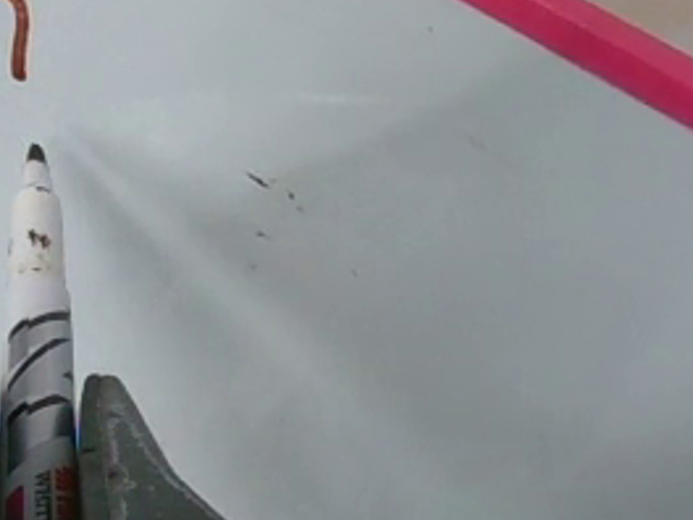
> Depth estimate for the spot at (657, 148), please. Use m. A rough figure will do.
0.15
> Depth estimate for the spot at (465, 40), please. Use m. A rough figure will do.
0.15
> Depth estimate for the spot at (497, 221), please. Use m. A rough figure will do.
0.16
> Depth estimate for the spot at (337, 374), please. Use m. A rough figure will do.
0.19
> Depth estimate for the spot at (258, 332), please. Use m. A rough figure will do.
0.19
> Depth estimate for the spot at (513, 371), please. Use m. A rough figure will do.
0.17
